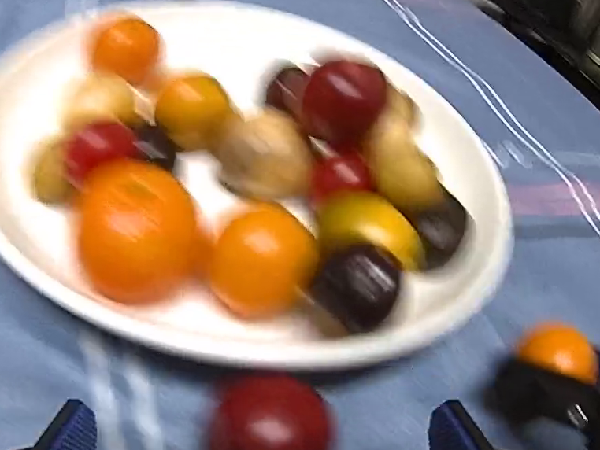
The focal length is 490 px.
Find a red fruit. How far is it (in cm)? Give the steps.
Pixel: (271, 429)
Opposite edges: (208, 439), (331, 439)
Size in pixels = 331 − 208 = 123 px
Actual size ≈ 3.2 cm
Distance from the camera = focal length × actual size / size in pixels = 490 × 3.2 / 123 = 12.7 cm
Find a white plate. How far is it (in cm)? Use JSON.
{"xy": [9, 113], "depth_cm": 19.4}
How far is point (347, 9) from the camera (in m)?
0.398
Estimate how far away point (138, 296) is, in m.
0.149
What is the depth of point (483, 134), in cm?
30.1
